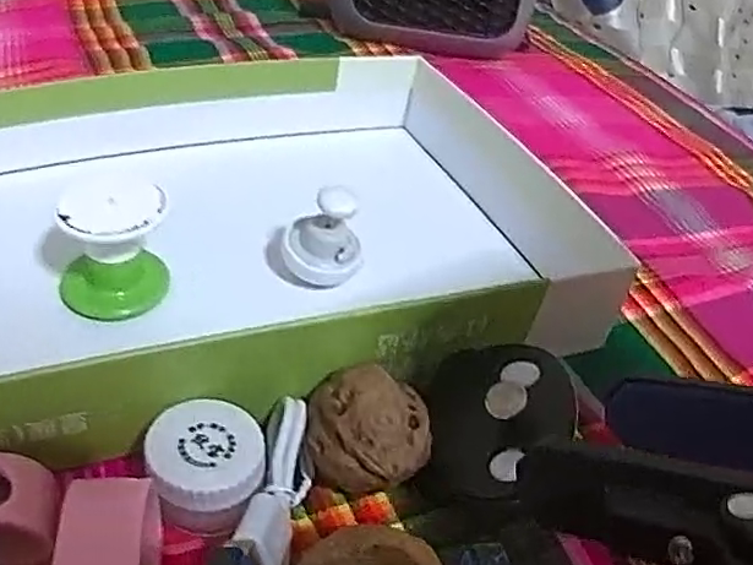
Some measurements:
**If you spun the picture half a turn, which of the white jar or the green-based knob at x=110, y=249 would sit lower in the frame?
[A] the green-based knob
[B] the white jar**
A

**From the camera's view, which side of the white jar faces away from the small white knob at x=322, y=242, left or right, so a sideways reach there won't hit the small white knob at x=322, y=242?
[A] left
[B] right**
A

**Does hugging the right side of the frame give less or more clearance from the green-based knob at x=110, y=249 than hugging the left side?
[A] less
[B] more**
B

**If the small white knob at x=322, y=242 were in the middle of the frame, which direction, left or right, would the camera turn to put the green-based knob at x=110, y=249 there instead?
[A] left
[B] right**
A

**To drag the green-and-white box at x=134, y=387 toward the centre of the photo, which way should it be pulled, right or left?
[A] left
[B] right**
B

